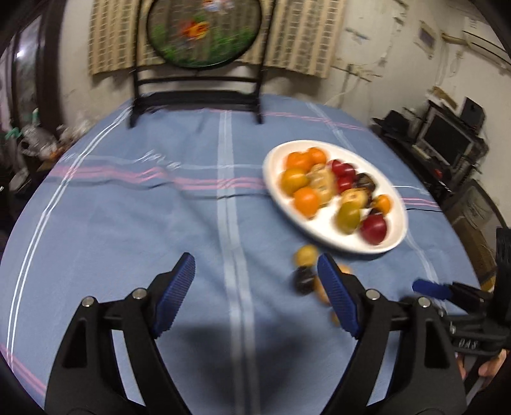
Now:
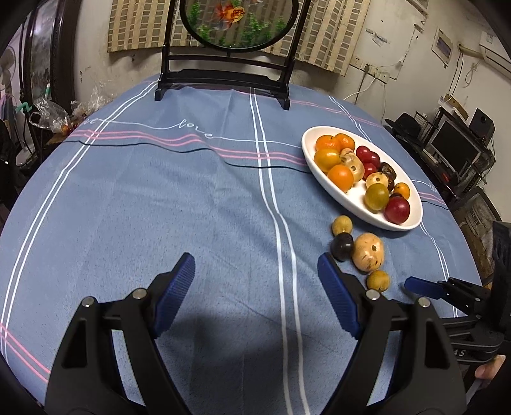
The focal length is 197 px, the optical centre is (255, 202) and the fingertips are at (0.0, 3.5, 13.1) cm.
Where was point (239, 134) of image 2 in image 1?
[204, 161]
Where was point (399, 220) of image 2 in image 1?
[376, 240]
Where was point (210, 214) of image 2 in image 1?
[168, 254]
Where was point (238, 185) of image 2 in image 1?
[196, 221]
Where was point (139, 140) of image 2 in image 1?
[109, 177]
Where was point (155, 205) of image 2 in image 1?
[120, 245]
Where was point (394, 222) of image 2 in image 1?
[370, 243]
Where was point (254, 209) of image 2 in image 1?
[209, 247]
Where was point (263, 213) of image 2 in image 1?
[217, 251]
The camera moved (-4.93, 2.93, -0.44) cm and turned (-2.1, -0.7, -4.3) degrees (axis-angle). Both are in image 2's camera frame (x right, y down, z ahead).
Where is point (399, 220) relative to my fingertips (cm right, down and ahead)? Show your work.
Same point in image 1: (376, 240)
Lens distortion: too large to triangulate
Depth ≈ 23.2 cm
Right of the camera ≈ 21.2 cm
Down from the camera ≈ 2.6 cm
From the fingertips = (right, down, depth) − fingertips = (21.2, 2.6, 23.2) − (0.0, 3.5, 13.1) = (21.2, -0.9, 10.1) cm
Between the fingers? no
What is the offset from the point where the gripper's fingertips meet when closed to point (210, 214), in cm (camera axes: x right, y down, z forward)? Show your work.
Same point in image 1: (168, 254)
Lens distortion: too large to triangulate
Depth ≈ 20.6 cm
Right of the camera = (x − centre x) × depth / focal length = (210 − 255) × 20.6 / 197 = -4.7 cm
Down from the camera = (y − centre y) × depth / focal length = (214 − 202) × 20.6 / 197 = 1.3 cm
From the fingertips = (right, down, depth) − fingertips = (-4.7, 1.3, 20.6) − (0.0, 3.5, 13.1) = (-4.7, -2.2, 7.5) cm
Between the fingers? no
